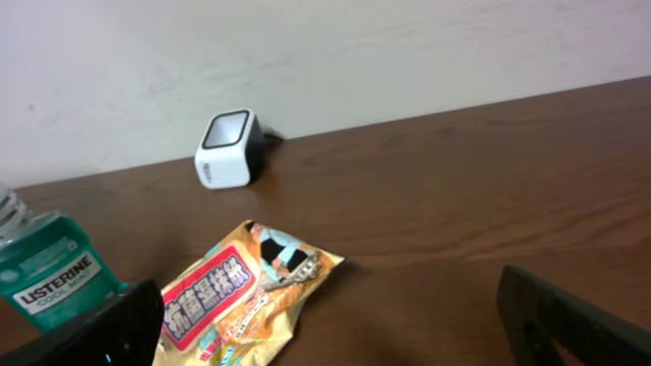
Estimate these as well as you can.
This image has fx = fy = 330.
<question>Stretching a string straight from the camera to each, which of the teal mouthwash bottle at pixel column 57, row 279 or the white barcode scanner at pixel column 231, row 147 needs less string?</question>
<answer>The teal mouthwash bottle.</answer>
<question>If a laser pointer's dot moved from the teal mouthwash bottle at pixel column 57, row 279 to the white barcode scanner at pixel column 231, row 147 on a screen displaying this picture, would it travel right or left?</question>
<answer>Right.</answer>
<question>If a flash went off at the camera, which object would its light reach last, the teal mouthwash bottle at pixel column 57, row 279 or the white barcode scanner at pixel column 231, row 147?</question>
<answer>The white barcode scanner.</answer>
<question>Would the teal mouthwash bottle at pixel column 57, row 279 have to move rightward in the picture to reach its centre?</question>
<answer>Yes.</answer>
